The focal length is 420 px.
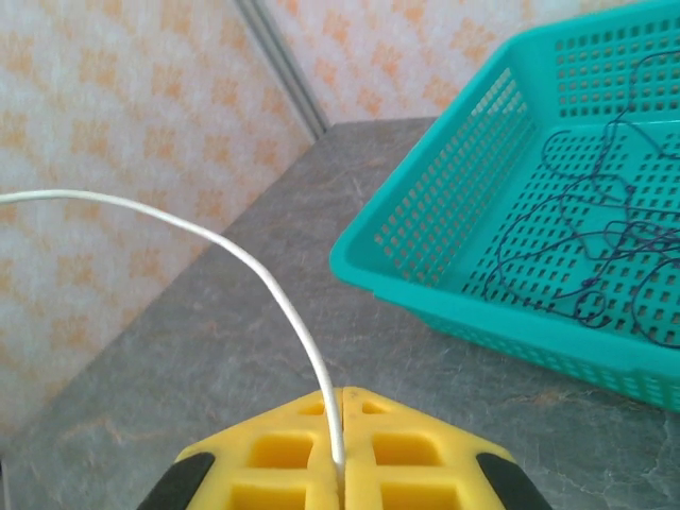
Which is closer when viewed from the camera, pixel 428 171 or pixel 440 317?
pixel 440 317

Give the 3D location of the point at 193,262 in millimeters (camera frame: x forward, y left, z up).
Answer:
(646, 234, -18)

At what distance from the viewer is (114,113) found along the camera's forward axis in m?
0.583

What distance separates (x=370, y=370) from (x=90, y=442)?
338 mm

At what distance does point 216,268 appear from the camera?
601mm

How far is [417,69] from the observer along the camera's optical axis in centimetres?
57.9

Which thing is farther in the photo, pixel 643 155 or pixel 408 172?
pixel 643 155

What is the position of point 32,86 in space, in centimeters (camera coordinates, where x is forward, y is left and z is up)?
(51.7, 39.2, 20.7)

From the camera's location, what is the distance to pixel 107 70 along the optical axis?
22.38 inches

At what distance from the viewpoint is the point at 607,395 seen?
9.94 inches

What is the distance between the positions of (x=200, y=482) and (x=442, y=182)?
0.340m

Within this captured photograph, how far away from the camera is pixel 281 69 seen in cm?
72.6

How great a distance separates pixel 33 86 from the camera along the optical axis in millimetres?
517

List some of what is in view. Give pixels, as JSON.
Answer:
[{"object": "white cable", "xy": [261, 270]}]

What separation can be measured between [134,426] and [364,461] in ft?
1.526

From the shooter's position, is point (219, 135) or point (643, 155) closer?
point (643, 155)

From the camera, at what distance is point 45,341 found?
57.2 cm

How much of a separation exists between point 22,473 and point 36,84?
1.532 ft
